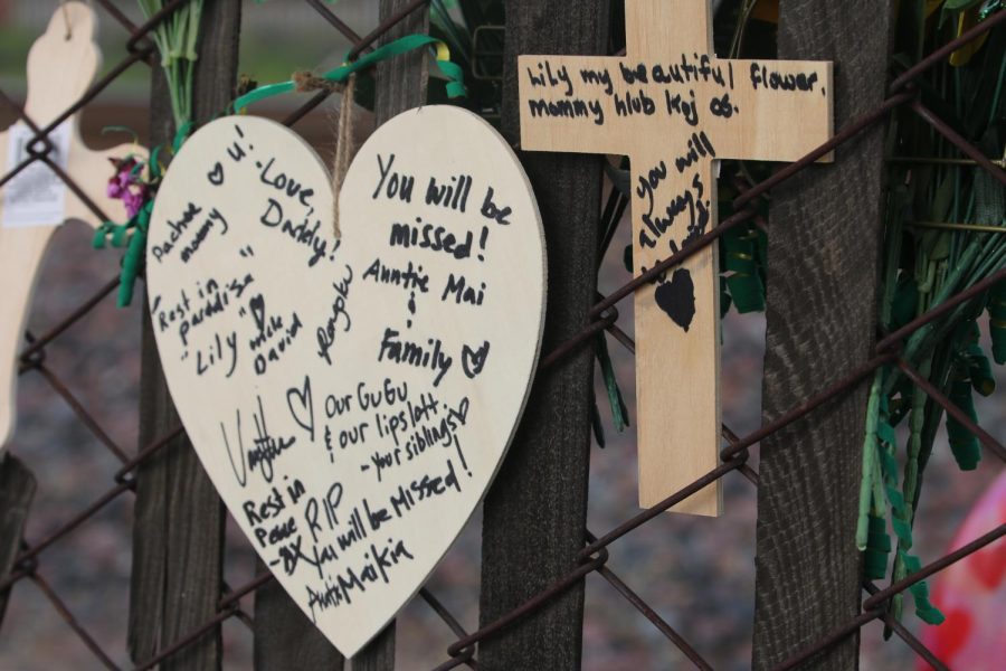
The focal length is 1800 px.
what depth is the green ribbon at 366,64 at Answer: 97.1 cm.
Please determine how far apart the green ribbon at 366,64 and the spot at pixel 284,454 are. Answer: 22.0 cm.
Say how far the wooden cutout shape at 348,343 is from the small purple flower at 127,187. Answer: 19.8 cm.
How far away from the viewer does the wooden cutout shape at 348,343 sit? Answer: 96.7 cm.
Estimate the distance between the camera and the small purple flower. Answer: 107.1 cm.
